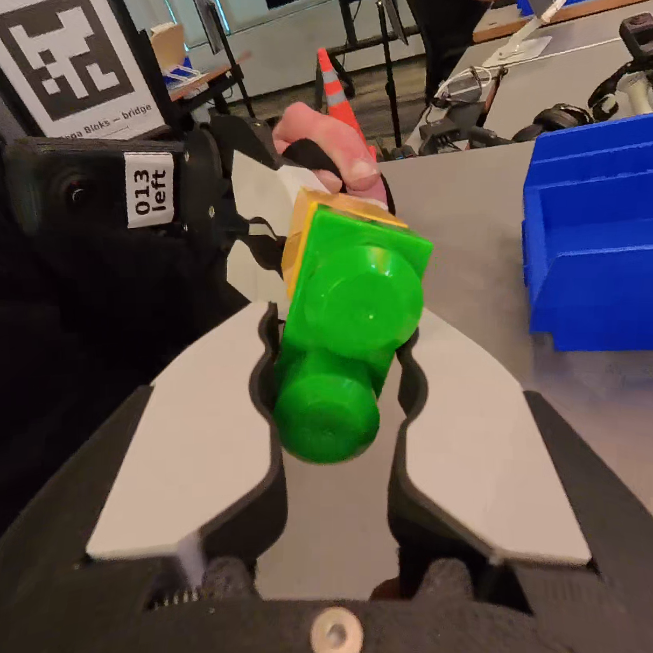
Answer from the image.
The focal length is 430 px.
Estimate, in the real 3D scene, the distance from the point at column 10, row 284 to the green block at column 357, row 303. Straight-line distance, the point at column 10, row 284 to the green block at column 357, row 303: 13.7 inches.
Please report the distance between the lens and the green block at column 357, row 303. From the viewpoint of this photo, the green block at column 357, row 303 is 3.8 inches away.
Estimate how far from the lens the point at column 148, row 253 is. Measured from the camera, the point at column 148, row 253 is 16.6 inches away.
Which is further into the scene, the point at column 10, row 284 or the point at column 434, row 202? Between the point at column 434, row 202 and the point at column 10, row 284, the one that lies farther from the camera is the point at column 434, row 202.
I need to know which is nearer the camera, the point at column 413, row 242 or the point at column 481, row 58. Of the point at column 481, row 58 and the point at column 413, row 242, the one nearer the lens is the point at column 413, row 242.
Find the depth of the point at column 128, row 62. The photo places the point at column 128, row 62 at a depth of 30.7 inches.
Please give distance of the point at column 481, row 58 from the point at column 434, row 202. The straight-line distance between the point at column 481, row 58 and the point at column 434, row 202 is 46.6 inches.
Depth of the point at column 638, row 362 from the viewer? Looking through the camera, the point at column 638, row 362 is about 12.5 inches away.
